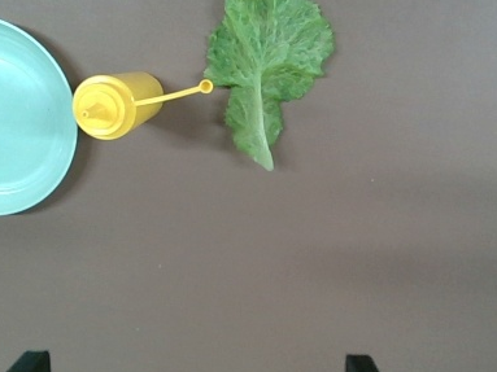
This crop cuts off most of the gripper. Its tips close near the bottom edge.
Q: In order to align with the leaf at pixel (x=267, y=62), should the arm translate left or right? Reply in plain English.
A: I'm going with right.
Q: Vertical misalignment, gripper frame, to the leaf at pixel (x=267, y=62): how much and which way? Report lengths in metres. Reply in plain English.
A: Shift 0.136 metres up to line up.
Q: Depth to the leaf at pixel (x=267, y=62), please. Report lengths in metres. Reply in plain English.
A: 0.471 metres.
